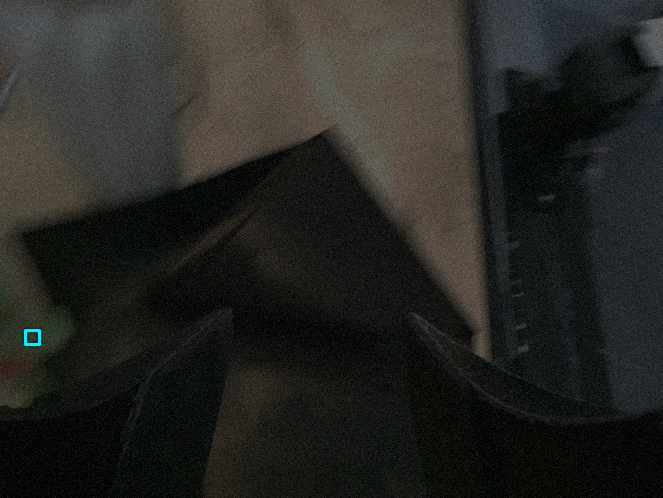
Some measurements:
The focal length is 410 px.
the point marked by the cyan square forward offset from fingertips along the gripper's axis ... 2 inches
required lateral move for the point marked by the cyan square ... left
